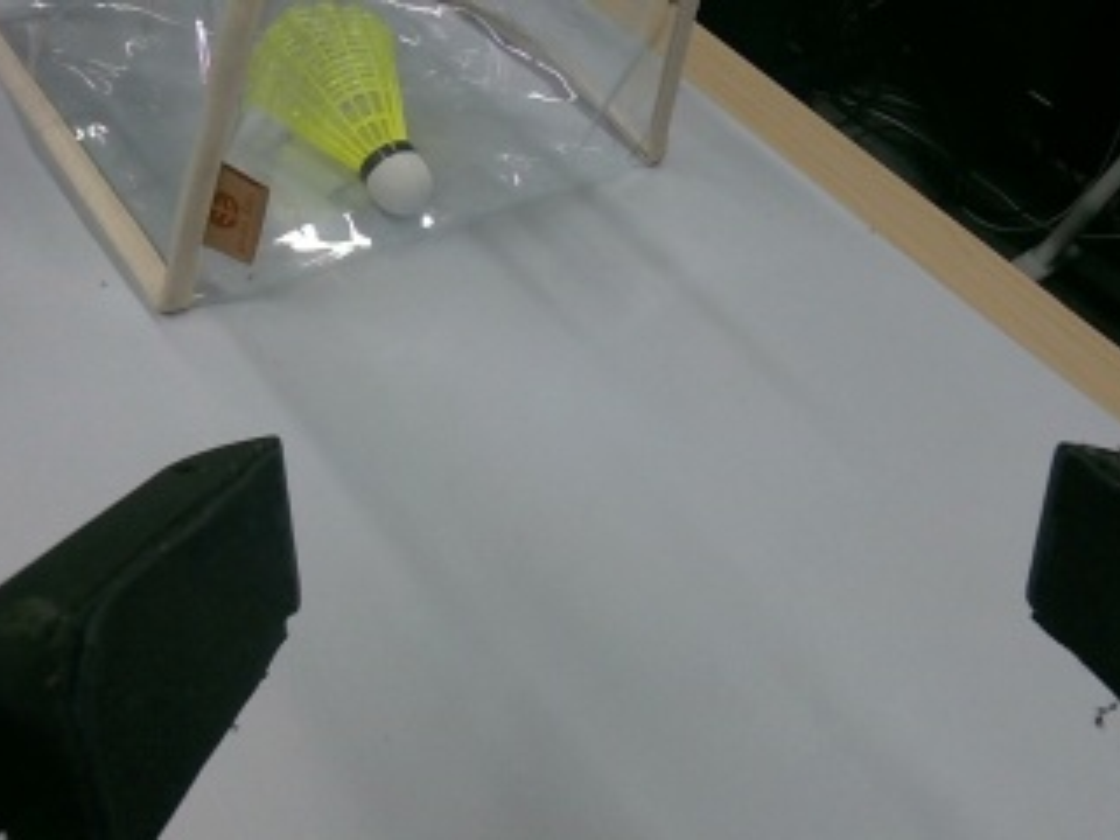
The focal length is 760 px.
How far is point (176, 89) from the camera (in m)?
0.345
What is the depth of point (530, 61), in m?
0.430
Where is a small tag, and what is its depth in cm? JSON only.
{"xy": [239, 201], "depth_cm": 25.7}
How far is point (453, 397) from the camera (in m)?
0.282
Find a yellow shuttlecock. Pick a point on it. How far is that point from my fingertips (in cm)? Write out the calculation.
Where the fingertips would meet: at (657, 463), depth ≈ 11.2 cm
Yellow shuttlecock: at (323, 71), depth ≈ 31.2 cm
Forward = object depth − fingertip depth = 31.2 − 11.2 = 20.0 cm
Right of the fingertips ≈ -12.1 cm
Down from the fingertips ≈ -15.0 cm
Total distance = √(forward² + right² + down²) = √(20.0² + (-12.1)² + (-15.0)²) = 27.8 cm
